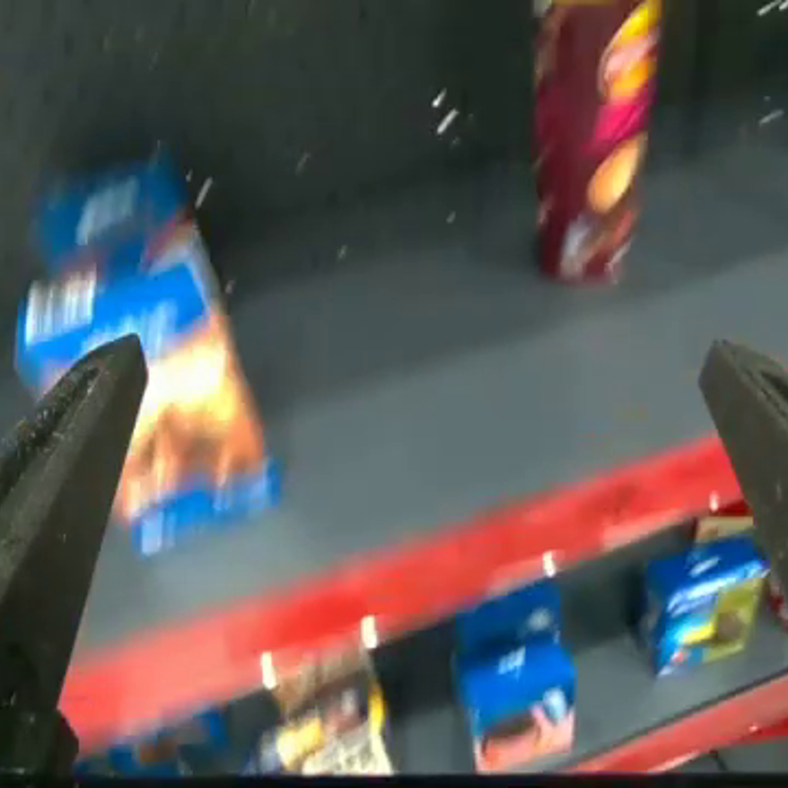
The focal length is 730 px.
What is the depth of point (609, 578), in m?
0.757
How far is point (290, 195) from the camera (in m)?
0.519
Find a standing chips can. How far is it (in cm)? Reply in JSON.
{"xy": [598, 132], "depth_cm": 41.9}
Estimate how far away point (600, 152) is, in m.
0.426
